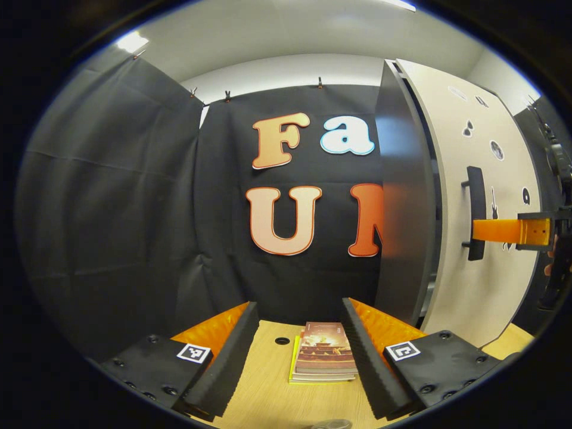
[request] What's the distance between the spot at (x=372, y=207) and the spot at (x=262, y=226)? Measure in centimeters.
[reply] I get 44.4 cm.
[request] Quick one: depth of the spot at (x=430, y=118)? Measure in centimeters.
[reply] 21.6 cm from the camera.
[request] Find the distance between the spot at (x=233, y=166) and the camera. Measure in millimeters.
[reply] 854 mm, roughly.
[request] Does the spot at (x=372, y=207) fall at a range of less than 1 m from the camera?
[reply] Yep
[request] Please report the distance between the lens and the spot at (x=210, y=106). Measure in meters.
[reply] Its depth is about 0.877 m.
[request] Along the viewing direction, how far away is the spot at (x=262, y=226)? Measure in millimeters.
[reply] Its depth is about 783 mm.
